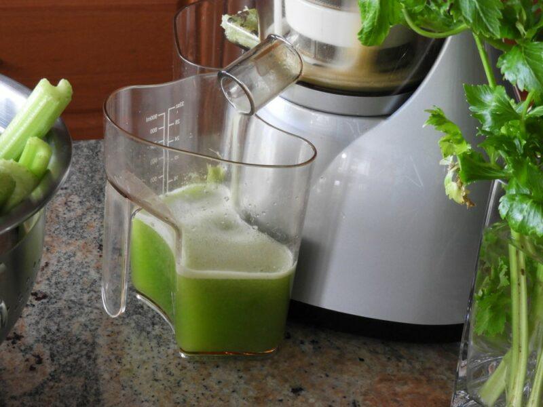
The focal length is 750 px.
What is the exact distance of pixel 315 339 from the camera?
0.67 m

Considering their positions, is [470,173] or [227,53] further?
[227,53]

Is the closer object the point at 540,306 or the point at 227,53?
the point at 540,306

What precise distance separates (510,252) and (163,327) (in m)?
0.32

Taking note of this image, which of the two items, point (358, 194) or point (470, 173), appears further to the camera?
point (358, 194)

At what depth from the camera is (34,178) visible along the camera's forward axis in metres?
0.51

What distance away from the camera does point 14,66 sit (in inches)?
65.3

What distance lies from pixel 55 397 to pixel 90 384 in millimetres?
29

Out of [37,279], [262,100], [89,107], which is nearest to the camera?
[262,100]

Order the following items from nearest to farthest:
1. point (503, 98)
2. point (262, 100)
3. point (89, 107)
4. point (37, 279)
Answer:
point (503, 98)
point (262, 100)
point (37, 279)
point (89, 107)

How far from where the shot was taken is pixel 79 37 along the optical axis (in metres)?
1.66

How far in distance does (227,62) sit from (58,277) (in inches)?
10.5

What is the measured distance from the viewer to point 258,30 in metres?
0.66

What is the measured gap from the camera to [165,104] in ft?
2.10

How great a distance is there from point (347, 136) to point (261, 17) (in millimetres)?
133

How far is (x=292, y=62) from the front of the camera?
581 mm

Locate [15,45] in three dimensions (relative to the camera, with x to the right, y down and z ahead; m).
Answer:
(-0.55, -0.34, 1.63)

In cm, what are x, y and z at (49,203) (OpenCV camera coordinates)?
(-24, 0, 81)

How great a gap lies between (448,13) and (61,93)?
0.96 ft

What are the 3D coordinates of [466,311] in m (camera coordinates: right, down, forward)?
(0.16, 0.09, 0.60)

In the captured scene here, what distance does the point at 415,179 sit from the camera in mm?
594

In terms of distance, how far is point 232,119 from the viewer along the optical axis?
0.65m

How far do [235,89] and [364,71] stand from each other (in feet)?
0.33
